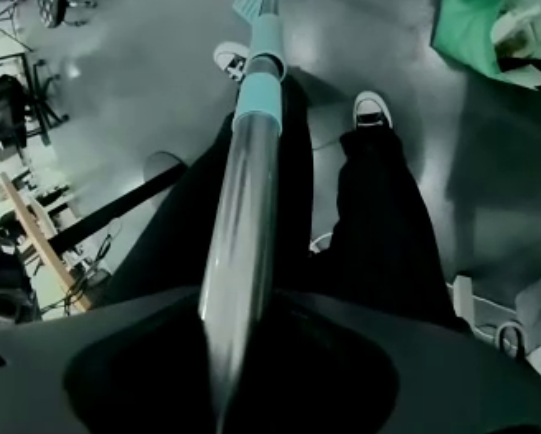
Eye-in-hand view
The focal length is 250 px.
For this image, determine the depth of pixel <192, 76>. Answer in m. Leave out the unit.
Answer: 0.868
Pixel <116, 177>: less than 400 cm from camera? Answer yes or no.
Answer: Yes
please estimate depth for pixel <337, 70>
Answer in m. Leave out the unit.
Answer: 0.640
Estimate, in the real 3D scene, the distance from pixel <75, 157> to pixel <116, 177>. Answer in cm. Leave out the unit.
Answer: 83.7
